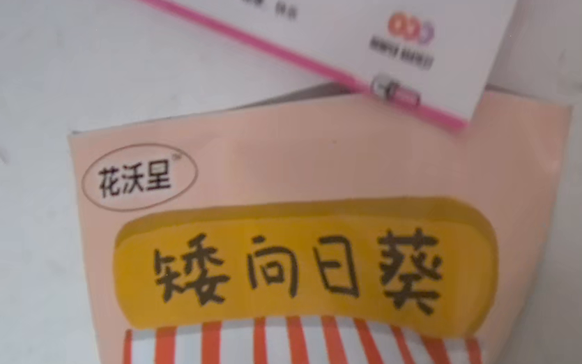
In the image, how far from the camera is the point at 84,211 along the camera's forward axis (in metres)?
0.121

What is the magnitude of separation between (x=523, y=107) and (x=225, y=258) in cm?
6.4

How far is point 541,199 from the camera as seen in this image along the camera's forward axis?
82mm

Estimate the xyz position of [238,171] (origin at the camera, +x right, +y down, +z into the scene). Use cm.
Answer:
(-0.9, -0.2, 10.4)

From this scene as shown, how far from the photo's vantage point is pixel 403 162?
9.1 centimetres

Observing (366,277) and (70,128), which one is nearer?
(366,277)

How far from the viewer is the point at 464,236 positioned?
3.34 inches

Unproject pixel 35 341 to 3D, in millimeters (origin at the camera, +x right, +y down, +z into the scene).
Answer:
(-62, 39, 139)

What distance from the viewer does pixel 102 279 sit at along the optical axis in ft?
0.373

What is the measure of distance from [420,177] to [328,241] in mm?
21

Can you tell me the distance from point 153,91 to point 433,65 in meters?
0.062

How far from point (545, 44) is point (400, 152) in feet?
0.107

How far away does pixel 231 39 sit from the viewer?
0.108 meters

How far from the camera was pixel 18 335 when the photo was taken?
0.464 ft

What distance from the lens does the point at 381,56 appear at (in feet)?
0.308

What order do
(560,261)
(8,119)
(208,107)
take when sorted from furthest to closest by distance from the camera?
1. (8,119)
2. (208,107)
3. (560,261)

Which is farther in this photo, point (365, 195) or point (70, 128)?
point (70, 128)

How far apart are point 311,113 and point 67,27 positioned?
59mm

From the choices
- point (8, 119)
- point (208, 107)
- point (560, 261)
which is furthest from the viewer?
point (8, 119)

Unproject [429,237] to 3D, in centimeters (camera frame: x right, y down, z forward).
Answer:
(2.6, 1.0, 8.6)

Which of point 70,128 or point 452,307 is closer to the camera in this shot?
point 452,307

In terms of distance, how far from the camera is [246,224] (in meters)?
0.099

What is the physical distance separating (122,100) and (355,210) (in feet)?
0.195
